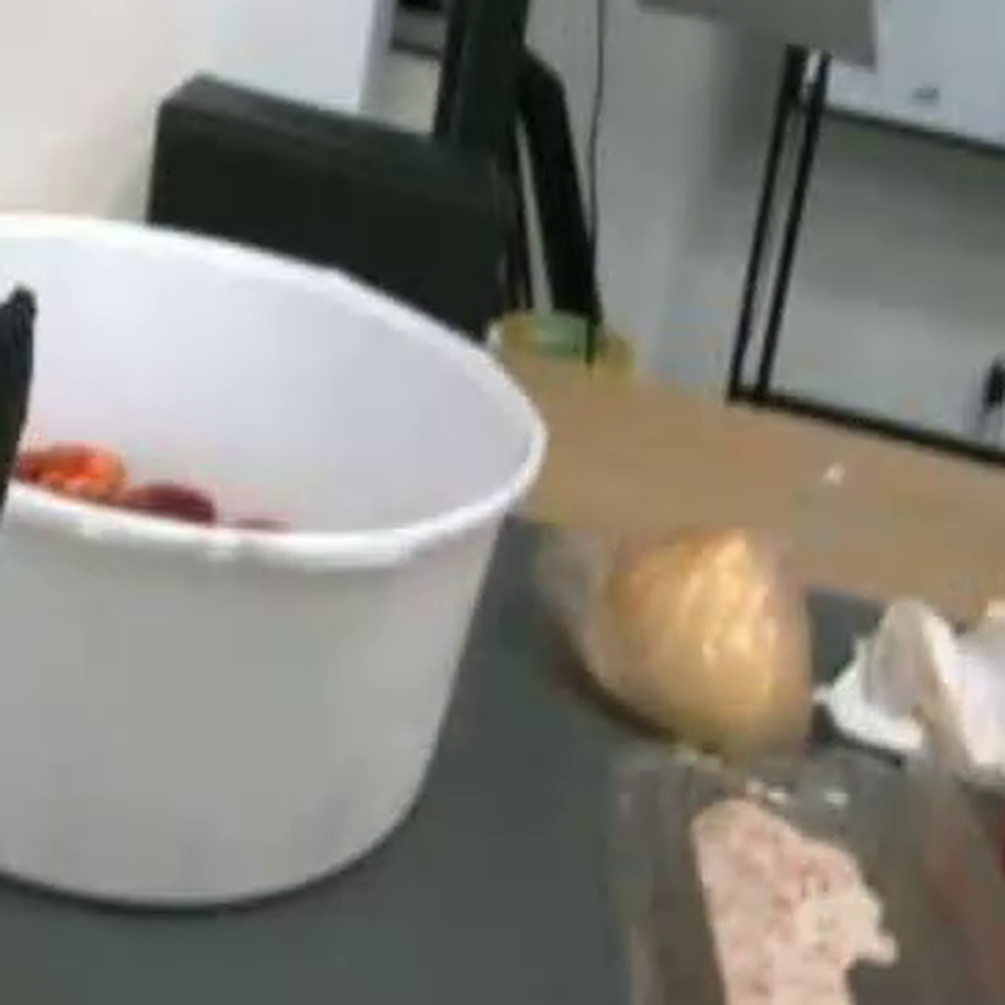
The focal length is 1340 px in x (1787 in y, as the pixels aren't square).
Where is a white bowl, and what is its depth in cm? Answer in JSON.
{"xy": [177, 565], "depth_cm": 30.4}
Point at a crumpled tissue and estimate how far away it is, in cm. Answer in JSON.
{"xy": [945, 689], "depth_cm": 51.6}
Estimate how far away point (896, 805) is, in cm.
44.2
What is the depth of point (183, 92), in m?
0.790
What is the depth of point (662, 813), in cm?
42.9
